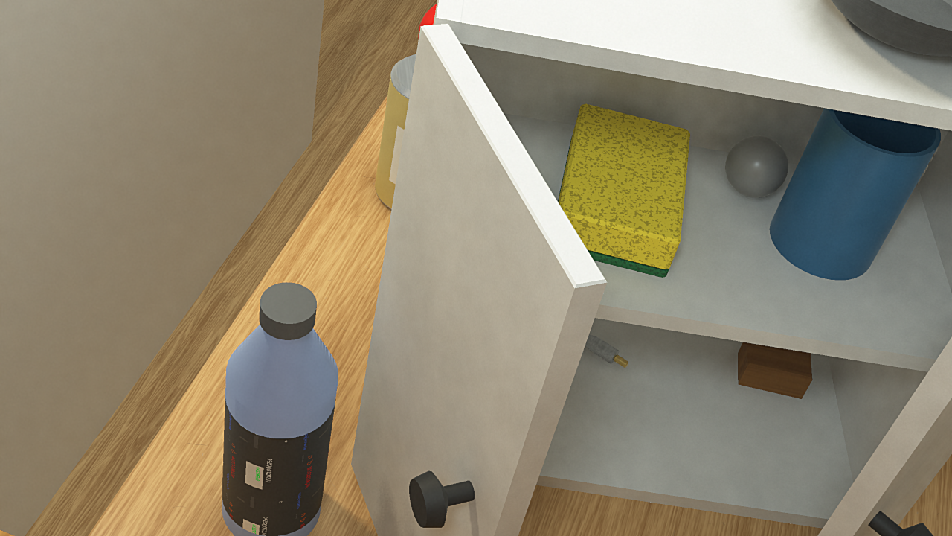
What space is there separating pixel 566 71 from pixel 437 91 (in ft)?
0.80

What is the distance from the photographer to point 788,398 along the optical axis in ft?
2.92

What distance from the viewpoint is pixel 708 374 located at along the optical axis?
2.937 feet

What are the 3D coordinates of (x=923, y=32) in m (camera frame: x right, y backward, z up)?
(0.213, -0.567, 0.112)

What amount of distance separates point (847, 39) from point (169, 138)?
3.668ft

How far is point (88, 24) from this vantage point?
1.25m

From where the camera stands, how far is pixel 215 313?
1.86 m

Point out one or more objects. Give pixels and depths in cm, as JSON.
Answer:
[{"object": "plug", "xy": [605, 351], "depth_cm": 88.0}, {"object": "block", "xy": [774, 369], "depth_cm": 87.6}]

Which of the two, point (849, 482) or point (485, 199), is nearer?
point (485, 199)

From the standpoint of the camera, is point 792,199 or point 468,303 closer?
point 468,303

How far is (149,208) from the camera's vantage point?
5.153 ft

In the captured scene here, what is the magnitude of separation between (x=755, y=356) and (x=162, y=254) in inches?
40.33

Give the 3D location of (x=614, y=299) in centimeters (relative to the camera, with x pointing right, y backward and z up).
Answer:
(8.1, -69.0, -1.8)

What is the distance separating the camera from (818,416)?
88.4 centimetres

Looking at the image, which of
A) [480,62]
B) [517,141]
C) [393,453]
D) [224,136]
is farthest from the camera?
[224,136]

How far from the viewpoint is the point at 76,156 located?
4.332 ft

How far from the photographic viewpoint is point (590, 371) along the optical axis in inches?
34.54

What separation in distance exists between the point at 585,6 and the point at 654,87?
0.654 feet
